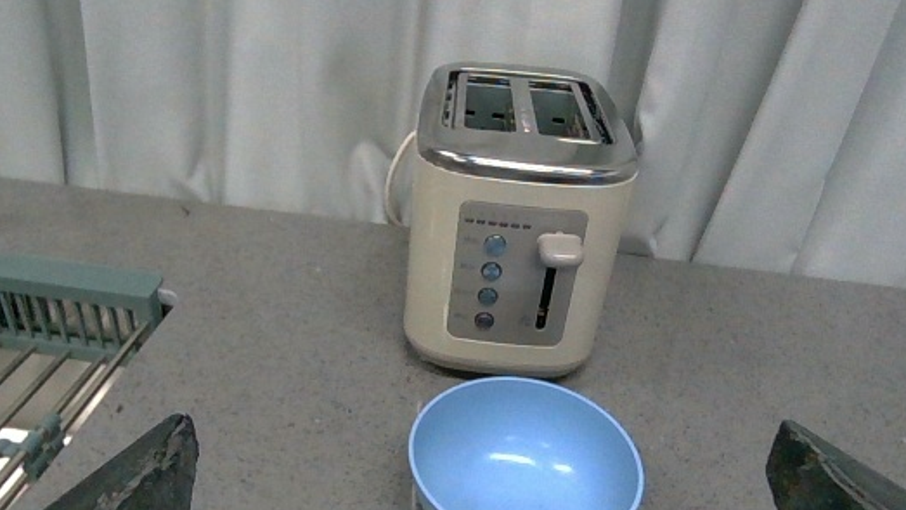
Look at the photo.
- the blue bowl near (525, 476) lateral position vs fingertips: Right 65 mm.
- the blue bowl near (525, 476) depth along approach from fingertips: 262 mm.
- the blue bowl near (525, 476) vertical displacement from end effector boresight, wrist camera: Down 254 mm.
